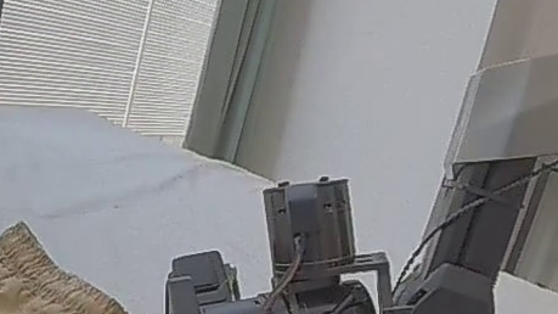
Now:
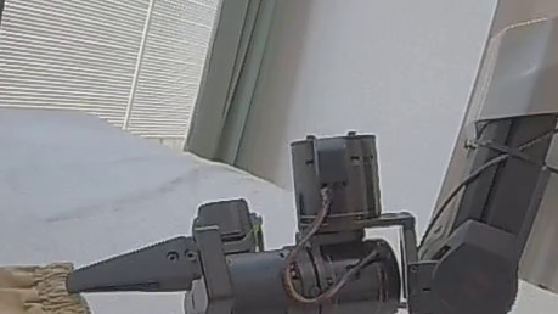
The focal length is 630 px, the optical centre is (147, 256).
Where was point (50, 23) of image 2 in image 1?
[49, 20]
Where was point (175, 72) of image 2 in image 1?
[174, 69]
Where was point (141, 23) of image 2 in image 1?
[140, 21]
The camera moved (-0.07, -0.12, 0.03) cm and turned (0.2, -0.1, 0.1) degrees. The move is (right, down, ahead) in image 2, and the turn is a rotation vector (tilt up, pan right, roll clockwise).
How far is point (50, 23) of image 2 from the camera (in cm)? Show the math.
In image 1: (49, 20)
Lens distortion: too large to triangulate
Depth ≈ 166.2 cm
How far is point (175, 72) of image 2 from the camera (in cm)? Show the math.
In image 1: (174, 69)
Lens distortion: small
With the camera's turn undone = (174, 69) rotated by (-0.2, 0.1, -0.1) degrees = (175, 71)
Shift in y = 71 - 72 = -1 px, too small to triangulate
Depth ≈ 213.9 cm
